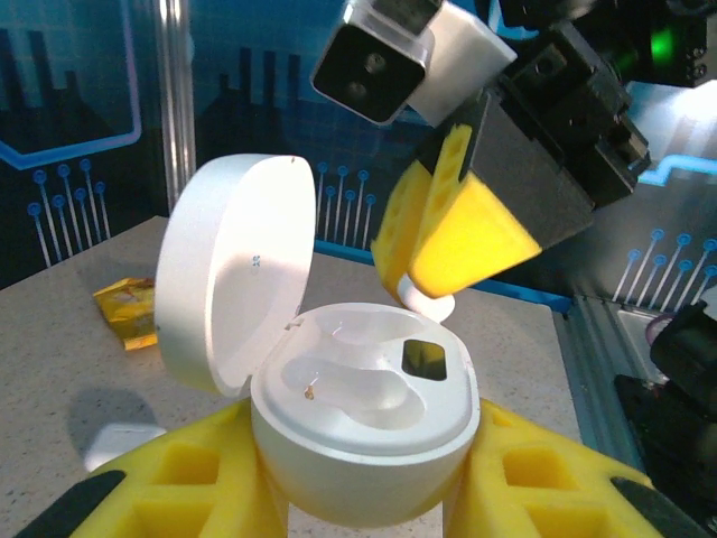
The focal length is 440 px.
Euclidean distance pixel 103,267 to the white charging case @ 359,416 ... 66 centimetres.
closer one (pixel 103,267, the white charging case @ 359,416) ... The white charging case @ 359,416.
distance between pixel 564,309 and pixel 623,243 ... 14 centimetres.
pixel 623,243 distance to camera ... 66 centimetres.
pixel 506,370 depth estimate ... 52 centimetres.
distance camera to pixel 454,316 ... 61 centimetres.
